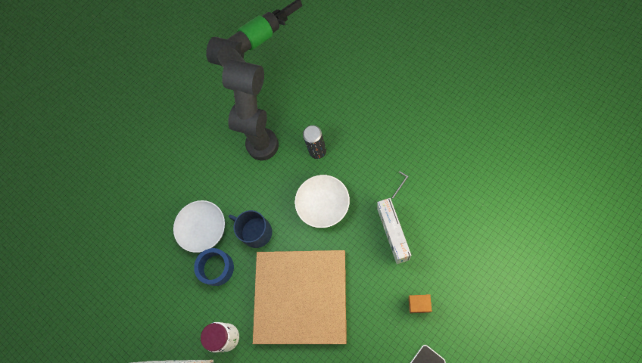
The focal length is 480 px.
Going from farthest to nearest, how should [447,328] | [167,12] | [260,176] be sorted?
1. [167,12]
2. [260,176]
3. [447,328]

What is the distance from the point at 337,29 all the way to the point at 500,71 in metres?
0.535

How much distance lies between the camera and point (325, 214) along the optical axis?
137.9cm

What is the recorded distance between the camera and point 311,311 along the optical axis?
4.190 ft

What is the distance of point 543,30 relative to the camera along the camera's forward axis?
1488 millimetres

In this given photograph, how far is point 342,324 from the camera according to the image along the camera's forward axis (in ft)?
4.124

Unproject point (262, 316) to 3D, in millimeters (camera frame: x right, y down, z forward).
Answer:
(-158, 363, 1288)

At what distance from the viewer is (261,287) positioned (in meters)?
1.312

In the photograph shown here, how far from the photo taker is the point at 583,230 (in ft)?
4.218

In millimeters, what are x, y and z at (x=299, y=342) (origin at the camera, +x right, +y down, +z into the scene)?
(-57, 423, 1255)

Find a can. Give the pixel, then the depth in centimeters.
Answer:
(314, 141), 131.6 centimeters

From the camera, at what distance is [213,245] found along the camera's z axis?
4.429 ft

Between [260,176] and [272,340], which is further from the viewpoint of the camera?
[260,176]

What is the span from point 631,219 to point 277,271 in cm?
96.2

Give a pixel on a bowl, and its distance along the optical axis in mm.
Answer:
(199, 226), 1412 mm

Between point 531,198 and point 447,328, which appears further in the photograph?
point 531,198

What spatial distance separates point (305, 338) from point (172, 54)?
40.51 inches

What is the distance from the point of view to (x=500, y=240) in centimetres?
130.3

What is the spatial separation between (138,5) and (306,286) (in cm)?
117.0
